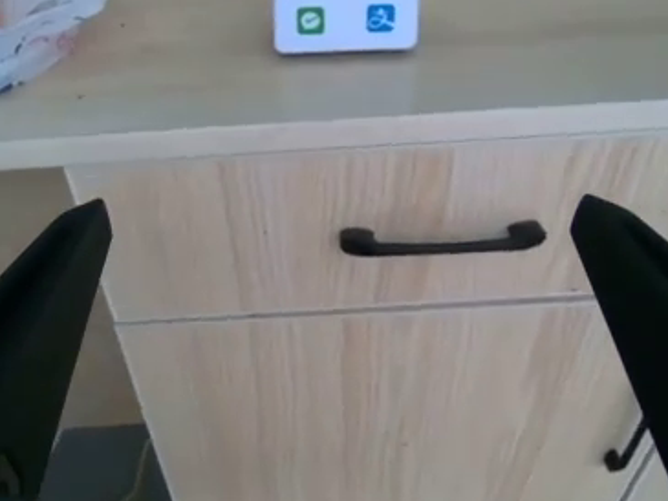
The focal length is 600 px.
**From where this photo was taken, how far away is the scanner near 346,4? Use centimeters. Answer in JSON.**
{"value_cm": 38.9}

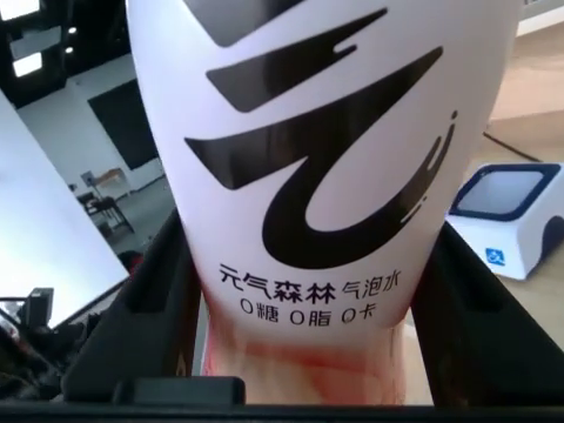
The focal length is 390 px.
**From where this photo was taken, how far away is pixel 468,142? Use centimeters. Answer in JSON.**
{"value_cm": 7.0}

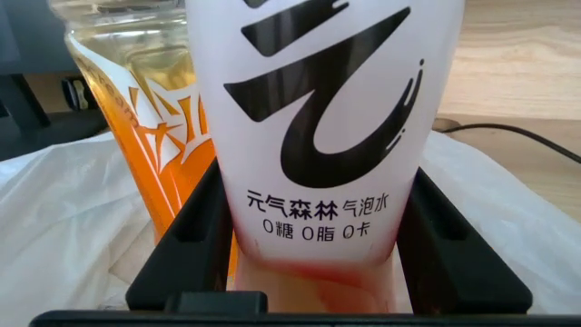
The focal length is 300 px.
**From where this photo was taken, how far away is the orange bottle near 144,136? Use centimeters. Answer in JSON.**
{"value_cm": 12.8}

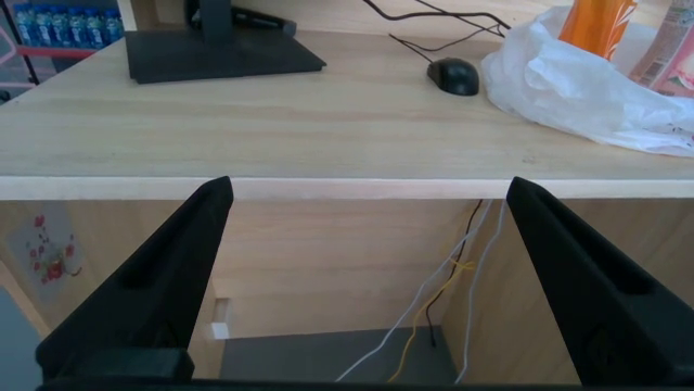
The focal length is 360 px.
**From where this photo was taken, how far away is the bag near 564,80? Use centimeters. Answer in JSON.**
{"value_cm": 30.5}

